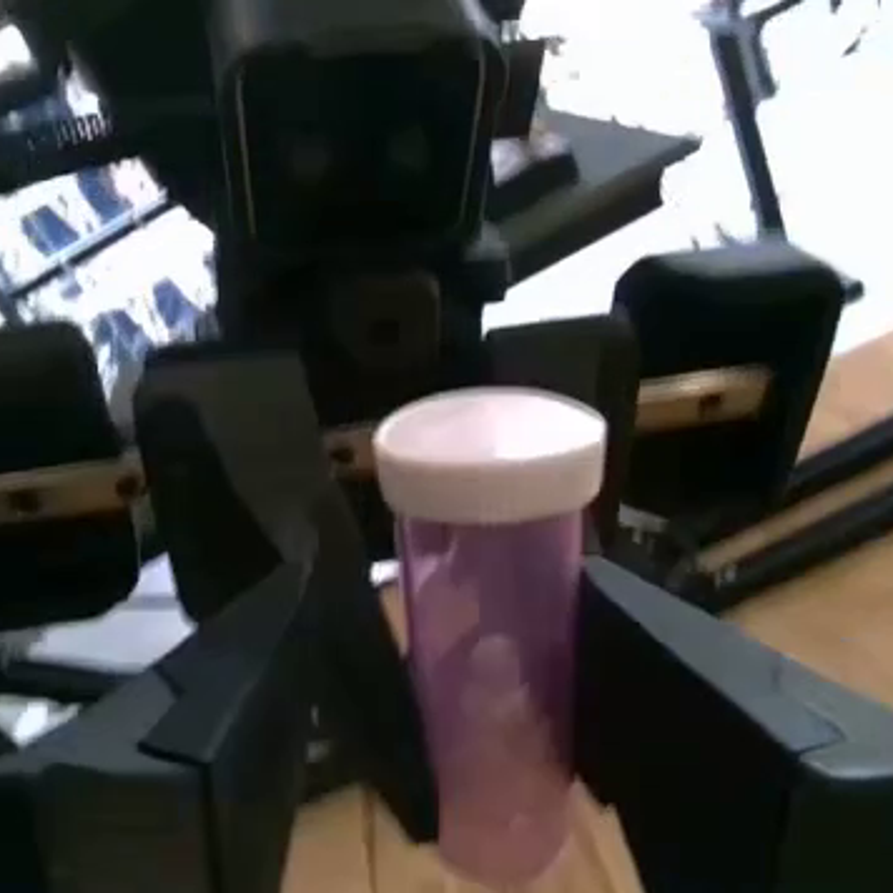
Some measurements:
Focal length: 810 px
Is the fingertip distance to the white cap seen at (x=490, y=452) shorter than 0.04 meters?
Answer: Yep.
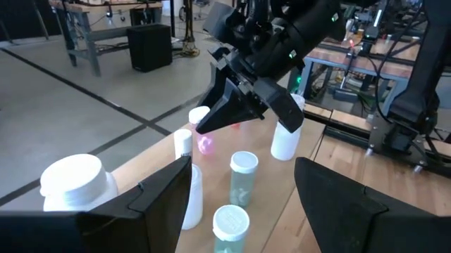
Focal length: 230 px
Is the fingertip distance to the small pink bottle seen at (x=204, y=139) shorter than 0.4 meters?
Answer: Yep.
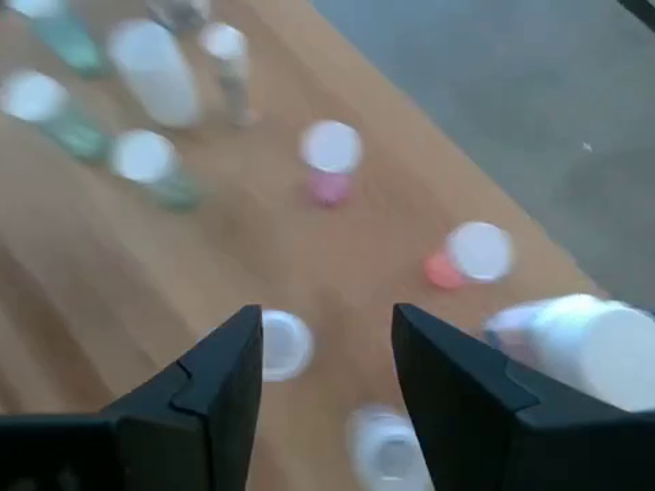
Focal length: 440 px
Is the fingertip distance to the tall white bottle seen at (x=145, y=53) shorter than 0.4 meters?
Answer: Yep.
